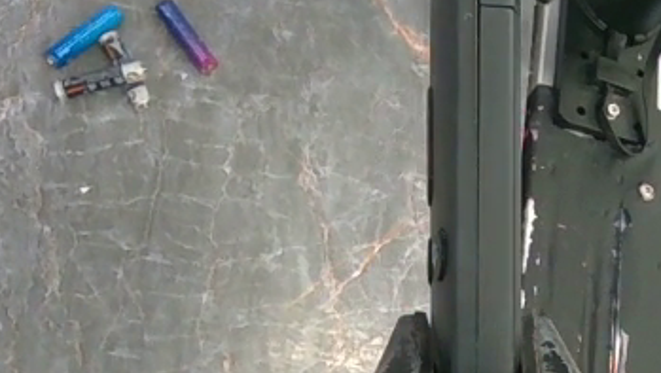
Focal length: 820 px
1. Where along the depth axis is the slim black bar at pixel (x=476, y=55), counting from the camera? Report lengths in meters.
0.115 m.
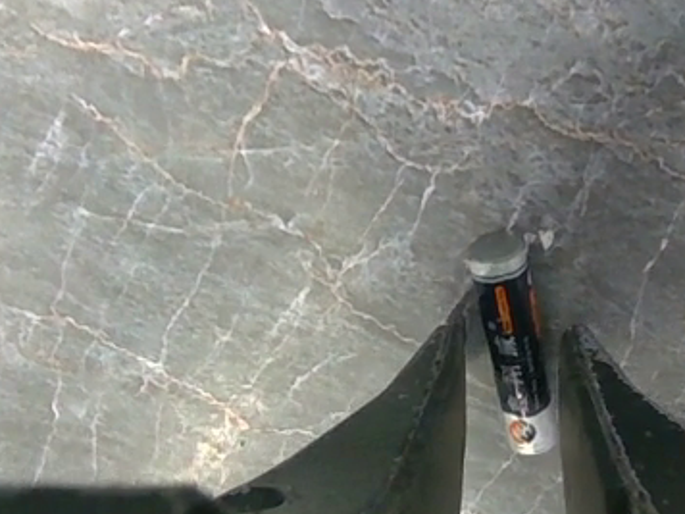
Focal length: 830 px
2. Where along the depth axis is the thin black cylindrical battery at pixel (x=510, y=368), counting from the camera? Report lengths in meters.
0.146 m.
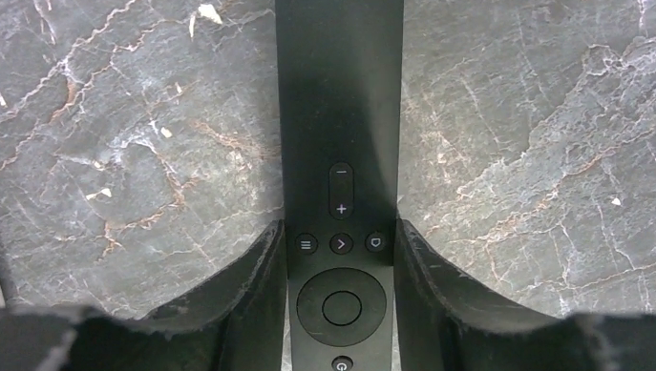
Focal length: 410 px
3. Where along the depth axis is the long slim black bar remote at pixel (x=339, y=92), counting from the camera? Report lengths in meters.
0.126 m.
